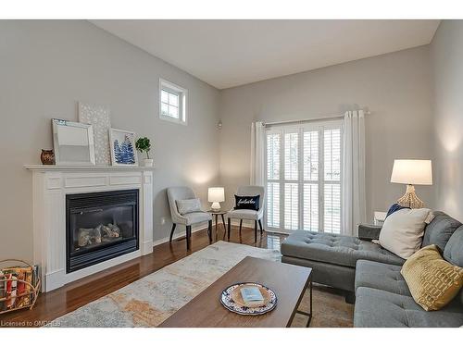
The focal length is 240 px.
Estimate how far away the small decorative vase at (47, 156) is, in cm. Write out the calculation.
Edges: (47, 149), (47, 164)
Actual size ≈ 16.3 cm
Size in the image = 164 - 149 = 15 px
Depth = focal length * actual size / size in the image = 240 * 16.3 / 15 = 260.8 cm
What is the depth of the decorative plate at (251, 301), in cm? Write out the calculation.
Edges: (219, 298), (277, 298)
Actual size ≈ 35.6 cm
Size in the image = 277 - 219 = 58 px
Depth = focal length * actual size / size in the image = 240 * 35.6 / 58 = 147.3 cm
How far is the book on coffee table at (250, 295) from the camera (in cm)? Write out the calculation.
Edges: (241, 295), (262, 295)
Actual size ≈ 13.7 cm
Size in the image = 262 - 241 = 21 px
Depth = focal length * actual size / size in the image = 240 * 13.7 / 21 = 156.6 cm
